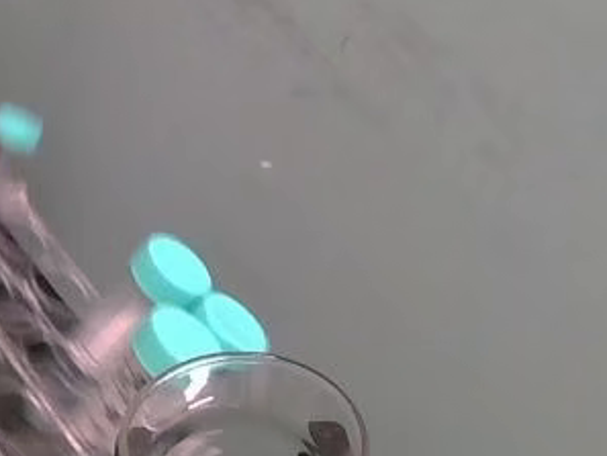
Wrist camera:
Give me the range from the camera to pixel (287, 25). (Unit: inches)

I'd estimate 22.1 in.

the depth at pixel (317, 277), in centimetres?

Roughly 58.8 cm.

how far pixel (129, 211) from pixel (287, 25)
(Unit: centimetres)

Best guess: 18.9 cm.

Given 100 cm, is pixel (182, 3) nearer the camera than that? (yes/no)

yes

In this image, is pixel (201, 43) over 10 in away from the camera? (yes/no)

yes

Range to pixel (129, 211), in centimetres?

It's about 62.1 cm away.

